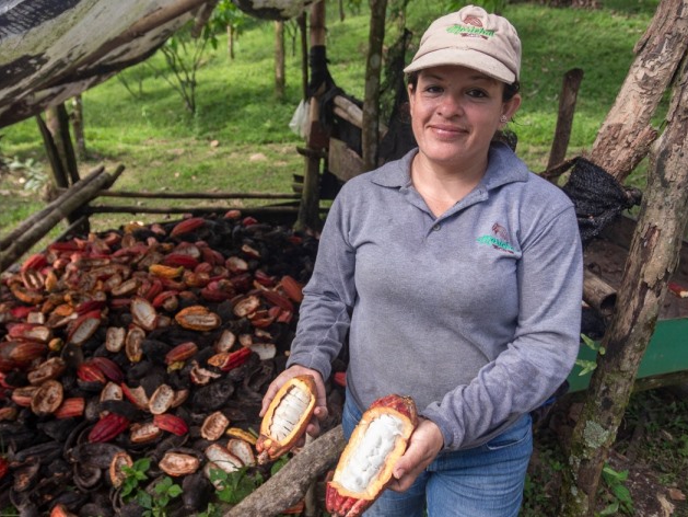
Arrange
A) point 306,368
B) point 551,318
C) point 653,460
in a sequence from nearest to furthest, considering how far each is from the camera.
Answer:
point 551,318, point 306,368, point 653,460

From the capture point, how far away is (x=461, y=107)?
4.55 ft

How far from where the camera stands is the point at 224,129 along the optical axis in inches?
396

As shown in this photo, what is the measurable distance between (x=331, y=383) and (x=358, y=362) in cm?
133

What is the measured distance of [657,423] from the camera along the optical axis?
3299 millimetres

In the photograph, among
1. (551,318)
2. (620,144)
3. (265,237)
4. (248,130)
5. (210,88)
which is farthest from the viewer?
(210,88)

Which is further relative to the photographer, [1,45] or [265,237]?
[265,237]

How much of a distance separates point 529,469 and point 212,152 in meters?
7.30

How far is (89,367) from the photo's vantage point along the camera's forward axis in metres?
2.92

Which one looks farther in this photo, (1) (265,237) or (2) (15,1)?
(1) (265,237)

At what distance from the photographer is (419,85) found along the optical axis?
1.45 meters

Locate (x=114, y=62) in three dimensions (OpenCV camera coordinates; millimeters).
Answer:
(-1272, -1080, 3120)

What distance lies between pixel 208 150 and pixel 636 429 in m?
7.50

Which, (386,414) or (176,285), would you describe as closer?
(386,414)

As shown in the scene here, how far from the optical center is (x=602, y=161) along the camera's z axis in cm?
234

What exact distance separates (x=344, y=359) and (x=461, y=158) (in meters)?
1.94

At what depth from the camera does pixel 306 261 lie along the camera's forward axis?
4.09 metres

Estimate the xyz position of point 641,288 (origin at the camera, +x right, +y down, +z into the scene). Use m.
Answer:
(0.93, 0.09, 1.91)

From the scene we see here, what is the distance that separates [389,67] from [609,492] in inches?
108

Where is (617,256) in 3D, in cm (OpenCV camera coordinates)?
(183, -1, 407)

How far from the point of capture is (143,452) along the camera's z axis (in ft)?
8.72

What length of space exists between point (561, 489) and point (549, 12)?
507 inches

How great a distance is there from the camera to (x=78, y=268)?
3691mm
